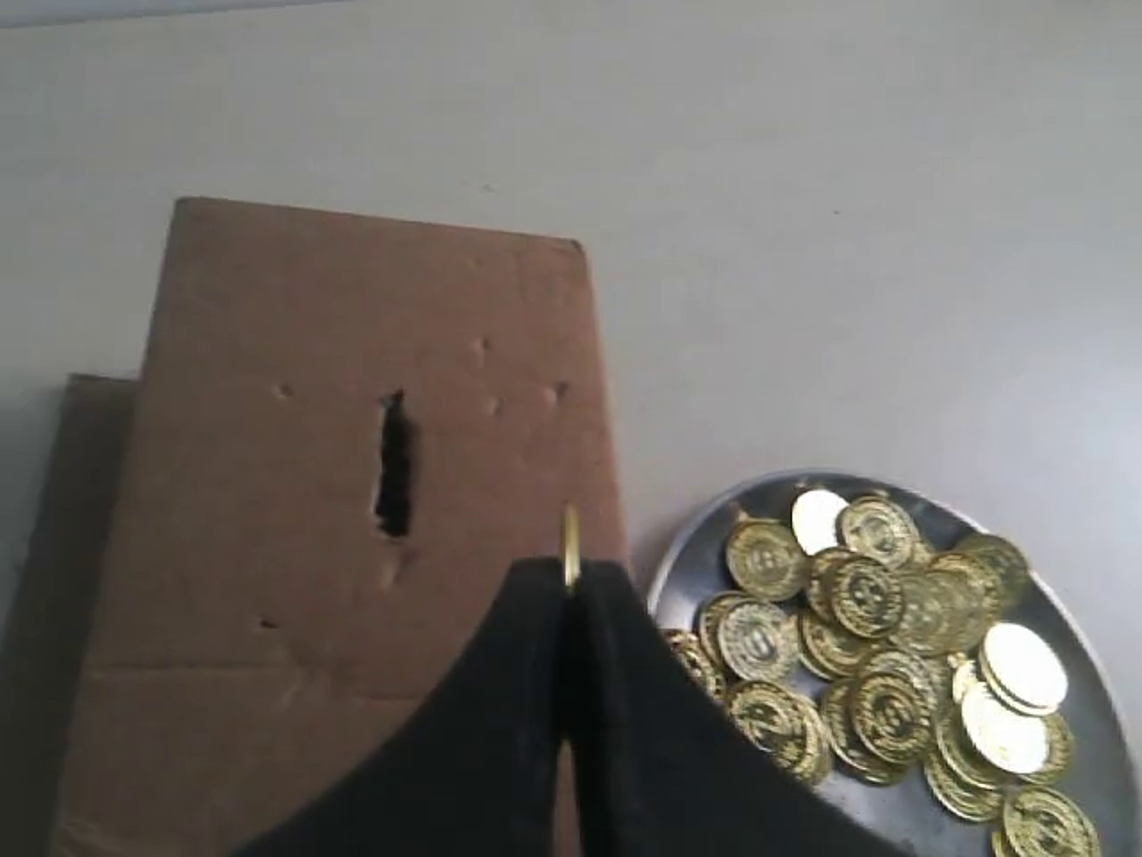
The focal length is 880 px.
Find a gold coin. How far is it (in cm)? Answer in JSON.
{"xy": [768, 563], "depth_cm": 37.1}
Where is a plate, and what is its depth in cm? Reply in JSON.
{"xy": [902, 811], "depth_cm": 33.4}
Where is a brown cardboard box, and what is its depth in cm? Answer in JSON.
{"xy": [272, 632], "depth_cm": 21.5}
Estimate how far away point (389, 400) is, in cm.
25.8
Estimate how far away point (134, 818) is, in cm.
18.8
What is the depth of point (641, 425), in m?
0.40
